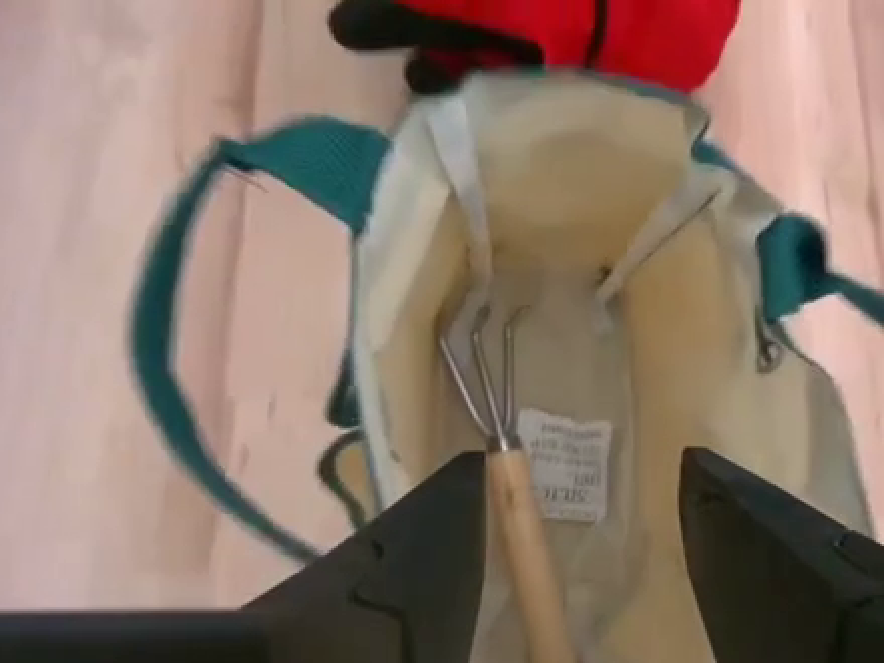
Operator: How far must the jaws travel forward to reach the level of the bag located at 551,207?
Robot: 5.8in
Operator: Compute the x-y correction (tool frame, no approach) needed to point the gripper at the bag located at 551,207.
Robot: 0.1in to the left, 1.0in up
